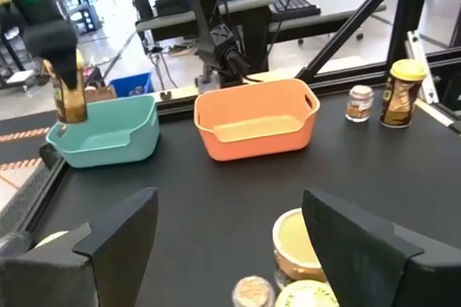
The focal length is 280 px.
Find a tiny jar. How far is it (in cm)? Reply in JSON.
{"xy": [359, 105], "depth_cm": 51.1}
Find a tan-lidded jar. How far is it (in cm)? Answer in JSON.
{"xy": [296, 259], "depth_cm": 21.7}
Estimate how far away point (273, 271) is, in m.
0.328
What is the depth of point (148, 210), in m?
0.090
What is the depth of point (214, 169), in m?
0.494
